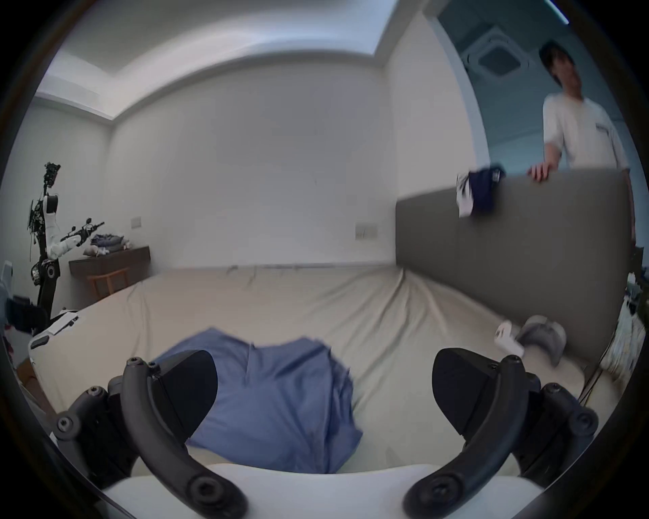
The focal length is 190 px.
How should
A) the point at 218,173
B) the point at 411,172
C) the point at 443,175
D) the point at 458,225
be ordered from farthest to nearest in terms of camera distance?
the point at 218,173, the point at 411,172, the point at 443,175, the point at 458,225

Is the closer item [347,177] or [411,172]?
[411,172]

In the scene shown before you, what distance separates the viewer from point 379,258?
1547 mm

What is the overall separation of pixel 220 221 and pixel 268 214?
409 mm

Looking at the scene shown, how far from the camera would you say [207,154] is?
1.28 meters

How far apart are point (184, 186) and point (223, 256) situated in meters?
0.73

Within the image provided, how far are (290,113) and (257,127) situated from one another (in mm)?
312

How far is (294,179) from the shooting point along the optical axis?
1402 mm

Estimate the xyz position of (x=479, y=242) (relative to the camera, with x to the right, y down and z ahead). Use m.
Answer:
(0.589, -0.068, 0.572)

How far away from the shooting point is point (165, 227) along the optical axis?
1.30 meters

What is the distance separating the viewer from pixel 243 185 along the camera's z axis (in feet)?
4.46

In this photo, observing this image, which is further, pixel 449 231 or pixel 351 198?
pixel 351 198

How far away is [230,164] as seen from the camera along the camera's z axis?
132.2 cm

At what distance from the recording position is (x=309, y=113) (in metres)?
1.34

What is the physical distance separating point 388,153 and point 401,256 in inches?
36.57

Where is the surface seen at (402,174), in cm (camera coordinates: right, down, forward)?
(58.5, -64.4, 128.0)

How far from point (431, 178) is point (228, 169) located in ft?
4.87

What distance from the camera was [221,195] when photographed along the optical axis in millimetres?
1345

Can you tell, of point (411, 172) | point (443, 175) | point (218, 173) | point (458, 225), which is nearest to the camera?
point (458, 225)

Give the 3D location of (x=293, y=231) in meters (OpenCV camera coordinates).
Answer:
(-0.238, -0.217, 1.448)

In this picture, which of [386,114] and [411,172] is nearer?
[411,172]

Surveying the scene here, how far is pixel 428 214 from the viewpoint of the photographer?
3.033 feet

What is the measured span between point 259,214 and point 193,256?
2.235 feet
